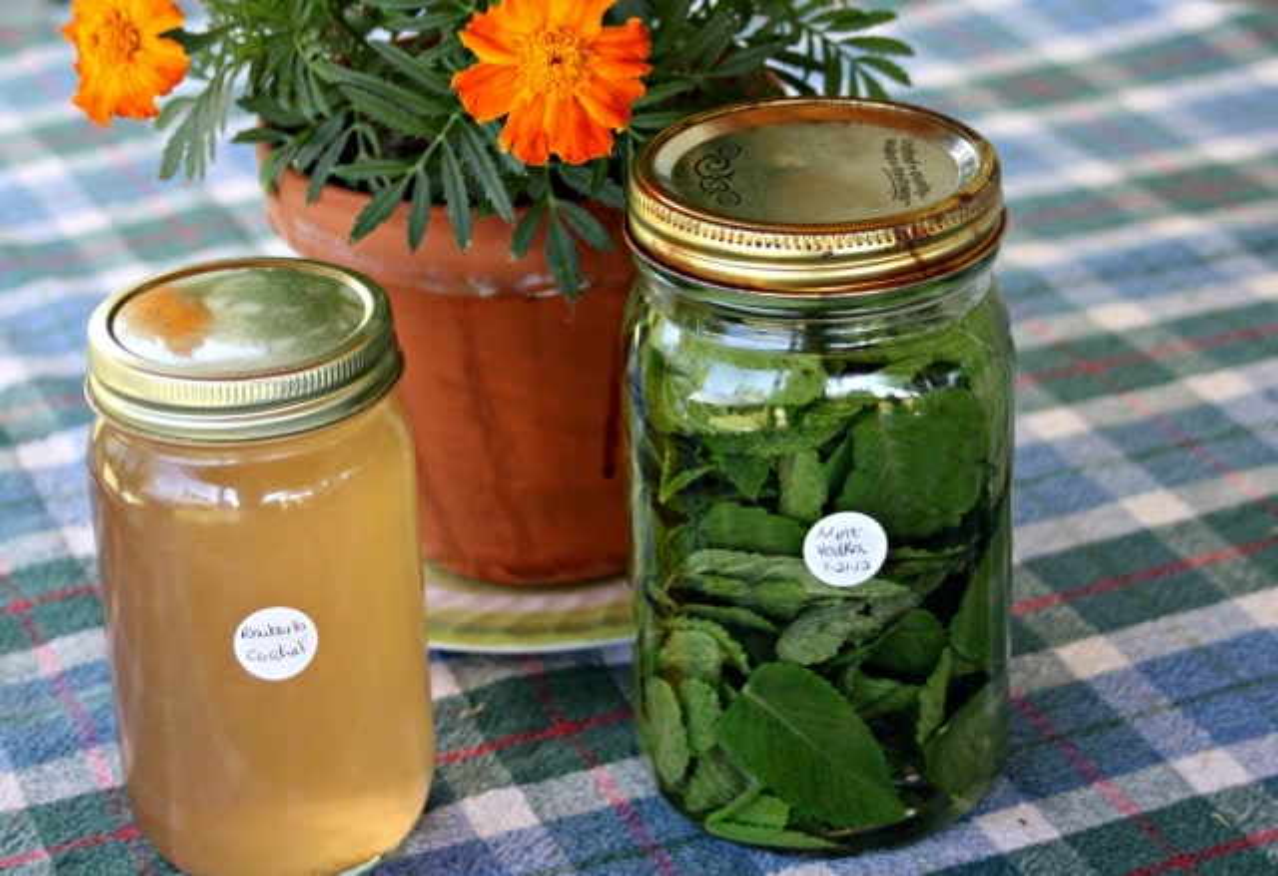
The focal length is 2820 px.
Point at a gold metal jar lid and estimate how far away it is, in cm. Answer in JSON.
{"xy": [815, 194], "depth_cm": 68.3}
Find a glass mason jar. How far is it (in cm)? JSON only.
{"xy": [819, 469], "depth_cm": 67.8}
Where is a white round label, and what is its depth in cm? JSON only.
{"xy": [845, 549], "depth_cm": 68.1}
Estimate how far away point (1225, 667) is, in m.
0.792
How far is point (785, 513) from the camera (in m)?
0.680
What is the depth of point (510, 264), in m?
0.756
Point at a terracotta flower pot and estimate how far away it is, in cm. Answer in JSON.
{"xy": [494, 388], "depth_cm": 78.1}
